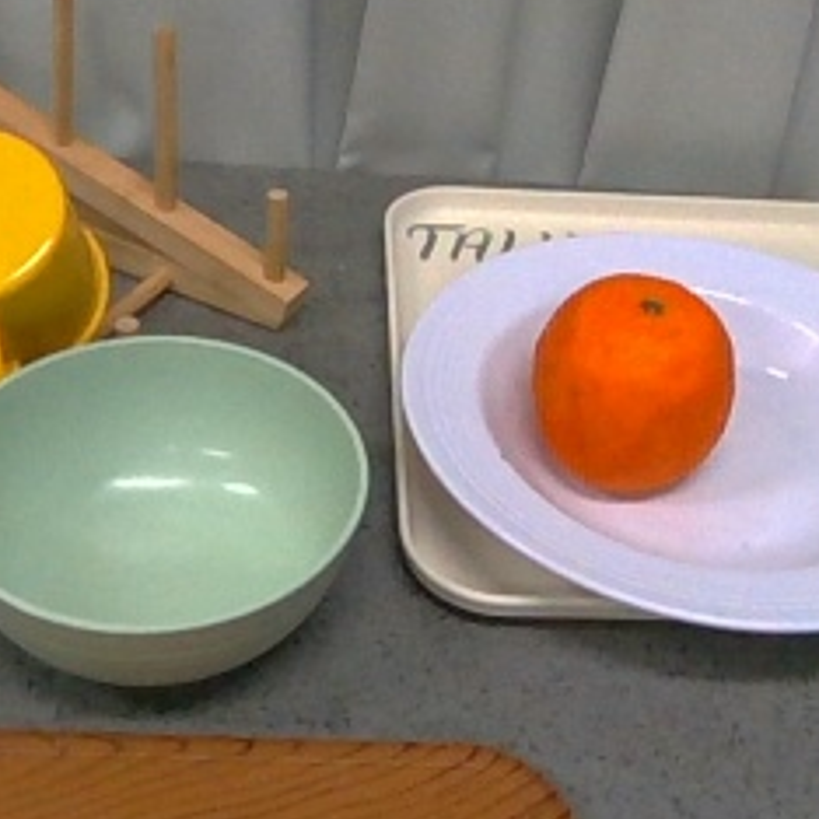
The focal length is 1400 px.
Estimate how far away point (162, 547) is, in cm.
48.3
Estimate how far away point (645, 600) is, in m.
0.451
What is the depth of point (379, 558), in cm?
49.6
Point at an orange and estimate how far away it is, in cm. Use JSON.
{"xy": [628, 358], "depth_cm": 48.9}
